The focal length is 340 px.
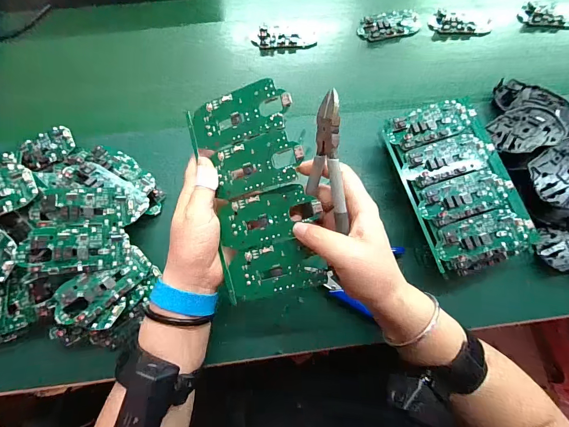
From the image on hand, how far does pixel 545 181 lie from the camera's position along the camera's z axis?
0.411 metres

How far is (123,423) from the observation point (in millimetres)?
253

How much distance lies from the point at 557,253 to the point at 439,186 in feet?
0.582

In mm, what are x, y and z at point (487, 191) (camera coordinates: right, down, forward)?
(227, -25, 379)

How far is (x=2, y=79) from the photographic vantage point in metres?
0.465

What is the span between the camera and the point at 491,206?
37.6 centimetres

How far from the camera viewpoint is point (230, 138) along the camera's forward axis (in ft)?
1.034

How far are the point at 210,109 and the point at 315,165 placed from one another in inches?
4.55

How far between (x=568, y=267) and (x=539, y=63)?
317mm

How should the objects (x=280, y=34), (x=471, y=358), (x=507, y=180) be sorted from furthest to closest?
(x=280, y=34) > (x=507, y=180) > (x=471, y=358)

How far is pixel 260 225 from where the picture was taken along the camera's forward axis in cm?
31.3

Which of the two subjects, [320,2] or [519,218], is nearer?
[519,218]

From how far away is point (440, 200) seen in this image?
1.249 feet

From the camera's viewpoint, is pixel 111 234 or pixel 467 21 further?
pixel 467 21

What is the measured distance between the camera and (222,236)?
1.044 feet

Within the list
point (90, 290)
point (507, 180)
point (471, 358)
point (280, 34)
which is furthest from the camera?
point (280, 34)

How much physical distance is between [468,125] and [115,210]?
1.373ft

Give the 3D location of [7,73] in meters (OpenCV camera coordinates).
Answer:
(-0.382, -0.193, 0.467)

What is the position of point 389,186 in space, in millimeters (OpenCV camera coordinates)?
(137, -35, 443)

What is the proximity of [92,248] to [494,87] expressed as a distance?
1.837ft

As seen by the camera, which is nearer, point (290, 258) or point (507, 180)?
point (290, 258)

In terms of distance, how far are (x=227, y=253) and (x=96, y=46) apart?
41.6 cm

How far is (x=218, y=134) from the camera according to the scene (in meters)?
0.319
